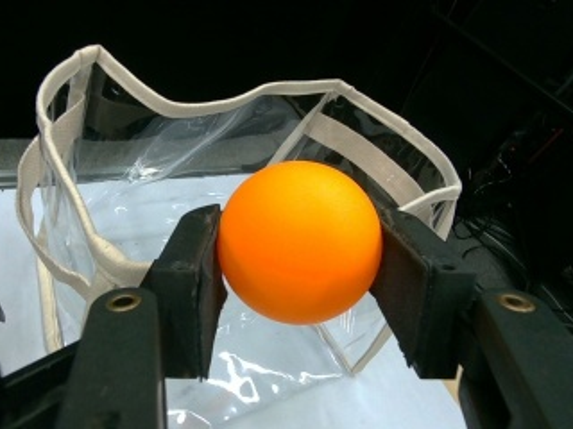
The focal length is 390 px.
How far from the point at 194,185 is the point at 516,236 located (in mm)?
1708

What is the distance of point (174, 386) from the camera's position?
309 millimetres

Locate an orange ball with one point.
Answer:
(298,242)

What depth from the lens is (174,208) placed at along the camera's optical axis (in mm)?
437

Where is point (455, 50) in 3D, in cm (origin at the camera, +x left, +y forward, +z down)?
(-53.7, 126.6, -52.2)

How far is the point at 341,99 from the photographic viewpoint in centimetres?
34.4

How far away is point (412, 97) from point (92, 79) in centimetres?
133.0

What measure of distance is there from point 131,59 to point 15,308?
87.5 centimetres

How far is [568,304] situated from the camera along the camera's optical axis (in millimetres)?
1609

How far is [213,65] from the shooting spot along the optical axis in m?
1.12

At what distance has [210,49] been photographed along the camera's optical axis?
1084 millimetres

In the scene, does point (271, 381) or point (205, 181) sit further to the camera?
point (205, 181)

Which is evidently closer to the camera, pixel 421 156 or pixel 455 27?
pixel 421 156

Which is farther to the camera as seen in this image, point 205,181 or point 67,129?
point 205,181

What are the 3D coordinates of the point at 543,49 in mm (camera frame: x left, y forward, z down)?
(-788, 1236, -509)

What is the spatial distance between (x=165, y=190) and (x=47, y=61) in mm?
734

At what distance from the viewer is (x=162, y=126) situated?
0.26m

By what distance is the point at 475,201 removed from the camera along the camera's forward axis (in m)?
1.78
